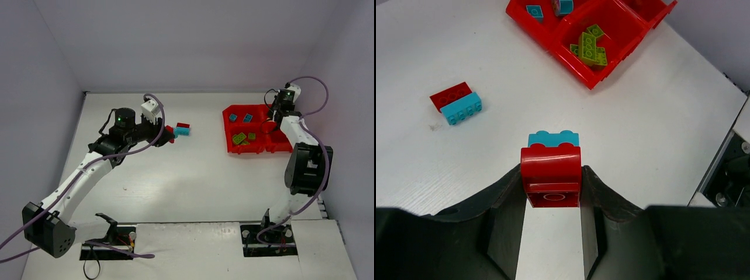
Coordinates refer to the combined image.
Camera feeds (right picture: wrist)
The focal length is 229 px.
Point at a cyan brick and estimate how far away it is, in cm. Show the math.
Pixel: (552, 139)
Endpoints: (528, 139), (579, 138)
Apparent span = √((579 - 528)² + (139 - 138)²) = 51 px
Real span ≈ 3.0 cm
Depth = focal length × real span / apparent span = 229 × 3.0 / 51 = 13.5 cm
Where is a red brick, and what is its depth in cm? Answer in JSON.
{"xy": [550, 170], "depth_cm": 12.1}
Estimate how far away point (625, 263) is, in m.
0.05
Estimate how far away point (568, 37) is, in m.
0.45
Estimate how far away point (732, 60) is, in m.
0.62
